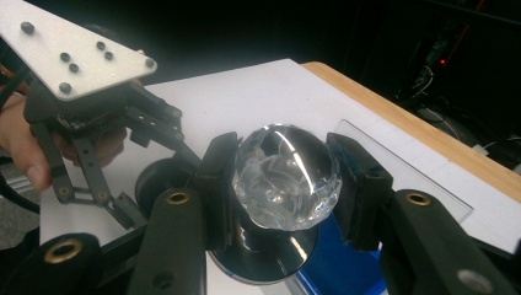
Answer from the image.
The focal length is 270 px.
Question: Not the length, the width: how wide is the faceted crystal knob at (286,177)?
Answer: 3.4cm

